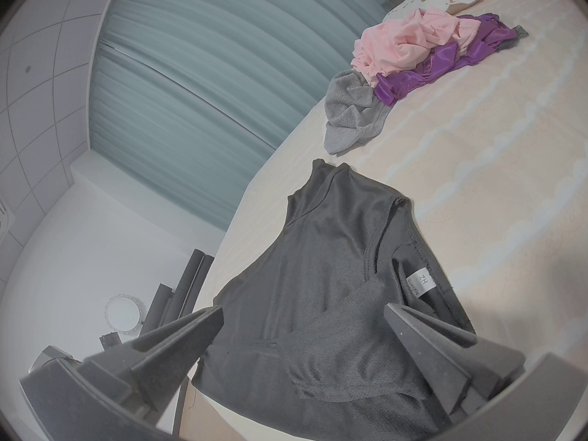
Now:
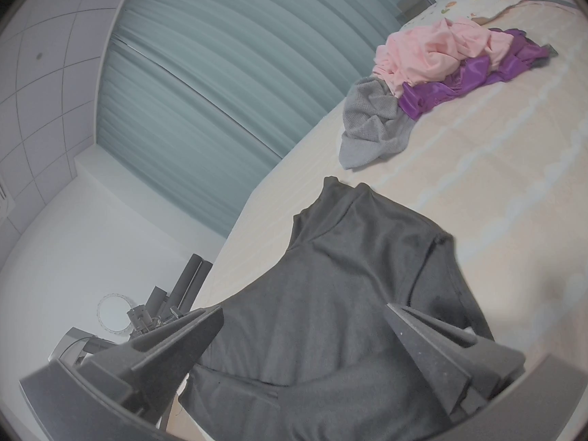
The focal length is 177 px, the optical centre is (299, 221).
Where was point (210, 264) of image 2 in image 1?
[211, 258]
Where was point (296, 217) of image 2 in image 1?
[290, 198]
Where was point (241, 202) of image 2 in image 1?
[239, 195]
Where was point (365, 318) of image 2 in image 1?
[343, 269]
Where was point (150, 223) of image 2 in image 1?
[151, 222]
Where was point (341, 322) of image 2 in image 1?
[325, 276]
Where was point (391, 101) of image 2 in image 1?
[367, 91]
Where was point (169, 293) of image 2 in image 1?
[174, 289]
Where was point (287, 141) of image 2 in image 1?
[279, 132]
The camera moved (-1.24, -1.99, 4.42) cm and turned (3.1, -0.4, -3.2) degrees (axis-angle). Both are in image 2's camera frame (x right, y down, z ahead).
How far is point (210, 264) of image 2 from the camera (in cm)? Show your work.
Match in image 1: (211, 258)
Lens distortion: too large to triangulate
Depth ≈ 228.7 cm
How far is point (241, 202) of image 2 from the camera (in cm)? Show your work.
Match in image 1: (239, 195)
Lens distortion: small
Without the rotation = (239, 195) rotated by (-3.1, 0.4, 3.2) degrees = (242, 202)
Disparity in x = 242 - 241 = 1 px, too small to triangulate
Depth ≈ 206.3 cm
